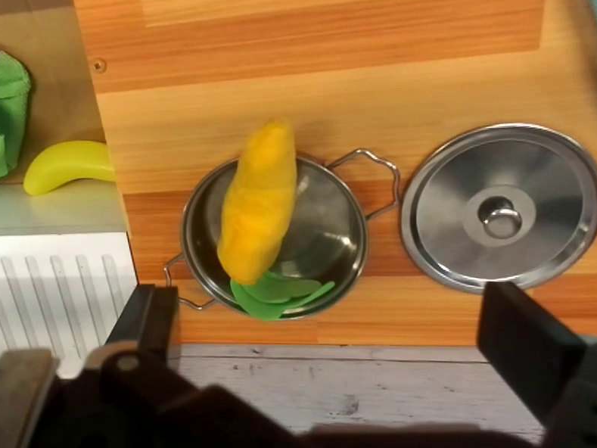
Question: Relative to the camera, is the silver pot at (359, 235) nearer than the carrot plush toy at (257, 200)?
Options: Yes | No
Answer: No

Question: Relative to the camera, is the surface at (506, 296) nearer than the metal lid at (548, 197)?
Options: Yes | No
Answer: Yes

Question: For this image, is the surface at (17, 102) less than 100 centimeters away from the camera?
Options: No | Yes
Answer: Yes

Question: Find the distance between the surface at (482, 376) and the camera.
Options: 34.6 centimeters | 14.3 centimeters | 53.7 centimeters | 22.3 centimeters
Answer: 34.6 centimeters

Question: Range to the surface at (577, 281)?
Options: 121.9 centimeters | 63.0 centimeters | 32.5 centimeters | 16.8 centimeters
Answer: 32.5 centimeters

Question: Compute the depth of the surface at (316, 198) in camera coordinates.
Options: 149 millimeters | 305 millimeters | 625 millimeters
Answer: 305 millimeters

